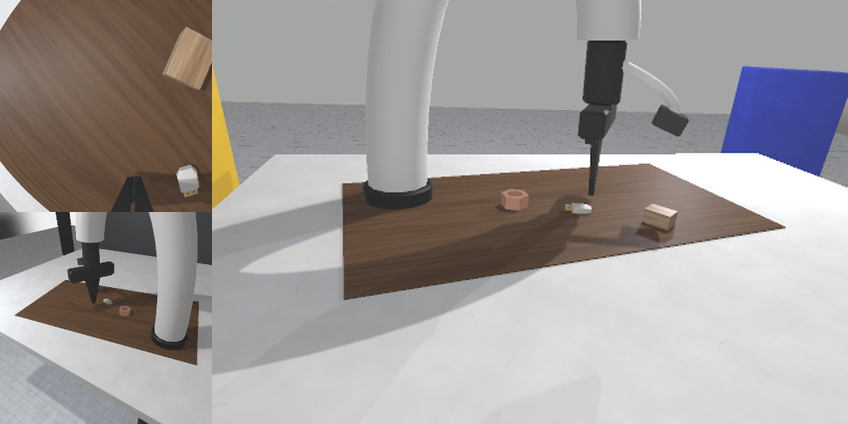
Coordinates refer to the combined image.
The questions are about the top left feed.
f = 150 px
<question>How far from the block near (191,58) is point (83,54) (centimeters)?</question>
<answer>about 7.9 centimeters</answer>
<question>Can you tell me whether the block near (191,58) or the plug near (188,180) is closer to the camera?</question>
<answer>the block</answer>
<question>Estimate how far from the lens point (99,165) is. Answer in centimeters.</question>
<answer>about 13.0 centimeters</answer>
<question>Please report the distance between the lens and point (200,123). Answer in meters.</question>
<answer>about 0.101 meters</answer>
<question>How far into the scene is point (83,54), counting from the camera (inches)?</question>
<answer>about 4.6 inches</answer>
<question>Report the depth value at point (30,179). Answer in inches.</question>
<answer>about 6.3 inches</answer>
